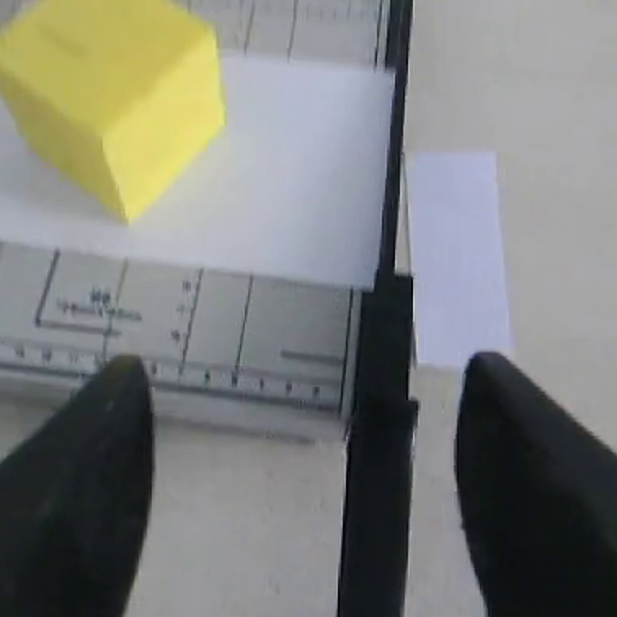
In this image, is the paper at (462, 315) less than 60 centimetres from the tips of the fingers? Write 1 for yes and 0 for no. 1
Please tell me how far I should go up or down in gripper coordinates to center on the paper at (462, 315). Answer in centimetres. 9.9 centimetres down
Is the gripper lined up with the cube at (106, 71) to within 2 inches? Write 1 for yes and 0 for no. 0
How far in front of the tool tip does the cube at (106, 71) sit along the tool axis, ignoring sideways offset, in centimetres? 18.3 centimetres
